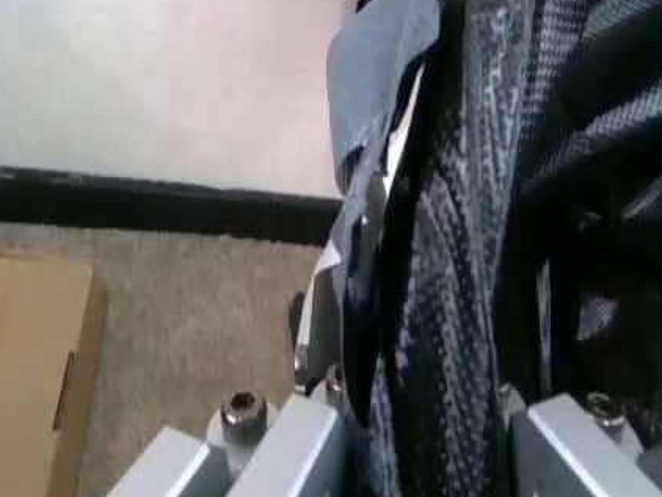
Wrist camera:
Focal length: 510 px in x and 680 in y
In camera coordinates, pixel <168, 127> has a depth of 0.46 meters.
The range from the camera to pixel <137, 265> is 0.51 meters.
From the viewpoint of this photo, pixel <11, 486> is 0.34 meters away.
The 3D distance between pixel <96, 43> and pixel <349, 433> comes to 0.40 meters.
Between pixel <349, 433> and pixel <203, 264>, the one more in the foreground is pixel <349, 433>.
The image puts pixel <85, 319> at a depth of 0.41 meters.
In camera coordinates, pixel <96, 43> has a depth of 0.41 meters.
